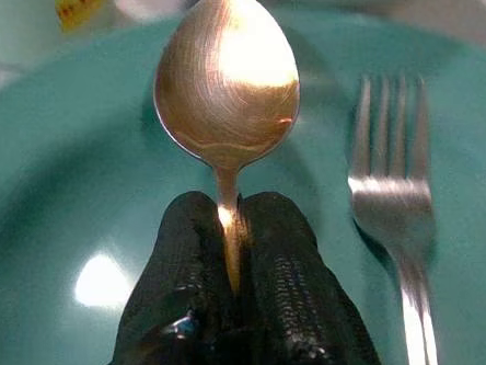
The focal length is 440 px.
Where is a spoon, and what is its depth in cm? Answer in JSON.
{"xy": [228, 86], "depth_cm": 12.0}
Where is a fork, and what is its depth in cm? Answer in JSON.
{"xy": [389, 178], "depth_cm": 13.6}
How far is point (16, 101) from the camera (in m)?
0.135
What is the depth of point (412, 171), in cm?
13.6
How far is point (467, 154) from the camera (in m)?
0.137
